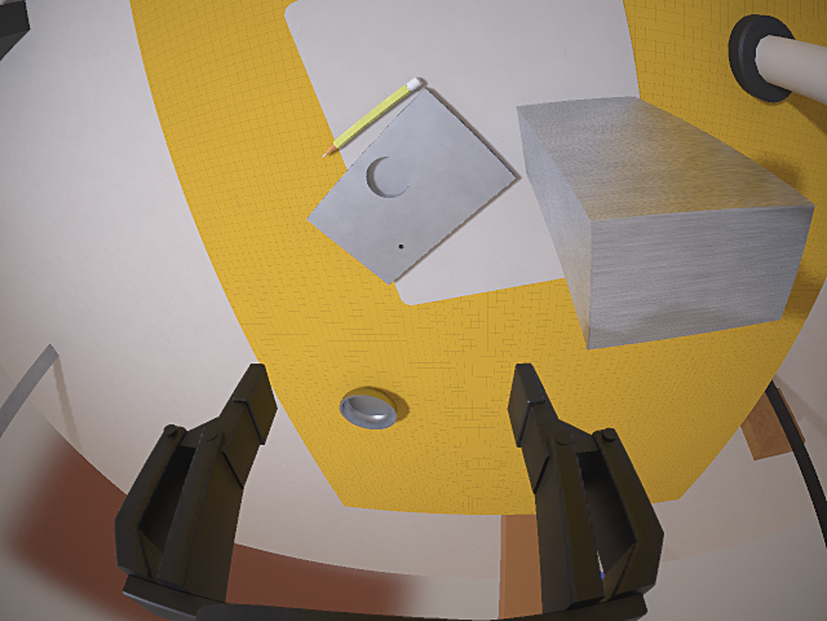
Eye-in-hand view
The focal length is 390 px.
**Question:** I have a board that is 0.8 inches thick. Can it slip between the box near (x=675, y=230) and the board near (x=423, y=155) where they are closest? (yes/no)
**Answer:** no

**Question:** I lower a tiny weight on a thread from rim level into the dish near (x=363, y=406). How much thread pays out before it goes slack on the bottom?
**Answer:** ~0.8 inches

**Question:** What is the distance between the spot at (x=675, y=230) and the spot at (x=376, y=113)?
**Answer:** ~11.1 inches

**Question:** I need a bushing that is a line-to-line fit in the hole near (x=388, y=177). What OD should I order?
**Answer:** ~1.7 inches

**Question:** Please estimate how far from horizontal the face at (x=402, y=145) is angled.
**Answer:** ~0°

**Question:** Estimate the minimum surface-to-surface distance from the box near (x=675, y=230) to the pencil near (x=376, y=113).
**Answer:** ~3.4 inches

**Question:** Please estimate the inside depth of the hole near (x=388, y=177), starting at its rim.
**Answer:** ~0.3 inches

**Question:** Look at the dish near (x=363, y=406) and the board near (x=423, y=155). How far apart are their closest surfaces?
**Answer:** ~7.7 inches

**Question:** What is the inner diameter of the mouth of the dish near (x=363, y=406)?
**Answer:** ~3.3 inches

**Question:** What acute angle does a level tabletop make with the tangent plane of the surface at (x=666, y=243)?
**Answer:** ~0°

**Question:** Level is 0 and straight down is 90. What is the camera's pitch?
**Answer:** ~50°

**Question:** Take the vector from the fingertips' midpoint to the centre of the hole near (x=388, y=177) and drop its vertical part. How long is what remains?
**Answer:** ~2.1 inches

